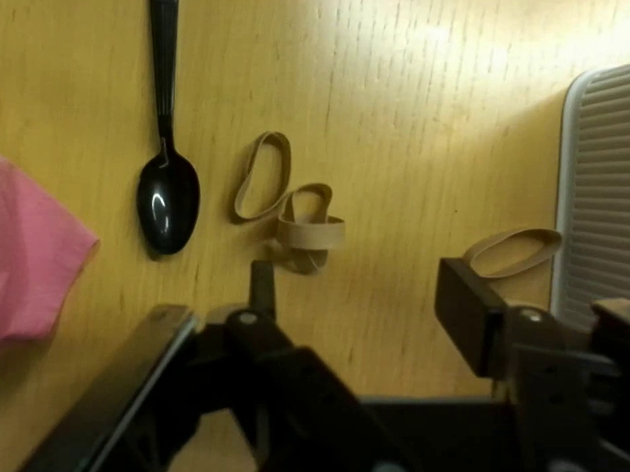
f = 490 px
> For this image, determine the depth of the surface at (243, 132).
28.2 cm
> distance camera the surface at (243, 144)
28.2 cm
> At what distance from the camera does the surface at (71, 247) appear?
26.9 cm
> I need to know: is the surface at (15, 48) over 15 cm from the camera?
yes
